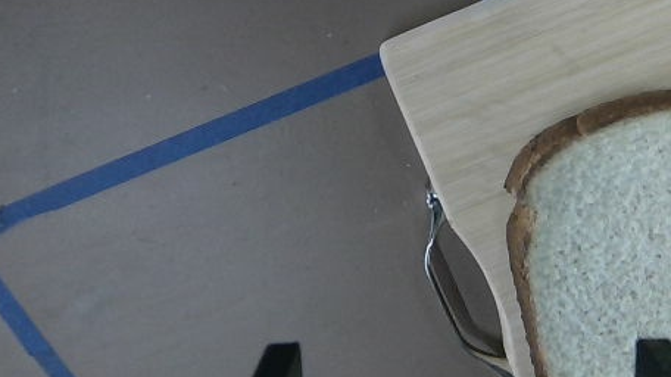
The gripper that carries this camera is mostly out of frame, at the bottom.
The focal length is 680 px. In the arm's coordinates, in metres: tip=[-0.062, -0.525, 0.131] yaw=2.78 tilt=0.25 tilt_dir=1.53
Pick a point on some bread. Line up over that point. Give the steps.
Bread: at (636, 227)
Going straight down, the gripper lands at: (418, 160)
Offset right in the image ≈ 0.085 m
Offset up in the image ≈ -0.022 m
Image right, in the arm's axes = (cos(yaw), sin(yaw)) = (cos(2.78), sin(2.78)) = (-0.935, 0.354)
Image up, in the arm's axes = (-sin(yaw), cos(yaw)) = (-0.354, -0.935)
Move = offset right × image right + offset up × image up = 0.085 × (-0.935, 0.354) + (-0.022) × (-0.354, -0.935) = (-0.072, 0.051) m
New position = tip + move = (-0.062, -0.525) + (-0.072, 0.051) = (-0.134, -0.474) m
Length of the move = √((-0.072)² + 0.051²) = 0.088 m
Already lined up (within 0.02 m)? 0.088 ≥ 0.02, so no
